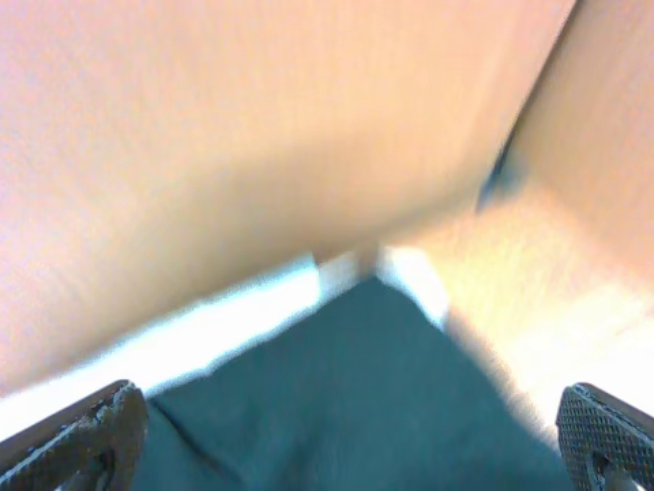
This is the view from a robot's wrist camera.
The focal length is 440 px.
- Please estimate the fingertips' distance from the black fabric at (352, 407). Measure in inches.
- 9.8in.
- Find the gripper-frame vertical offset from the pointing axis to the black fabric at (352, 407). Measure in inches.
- 6.9in down.
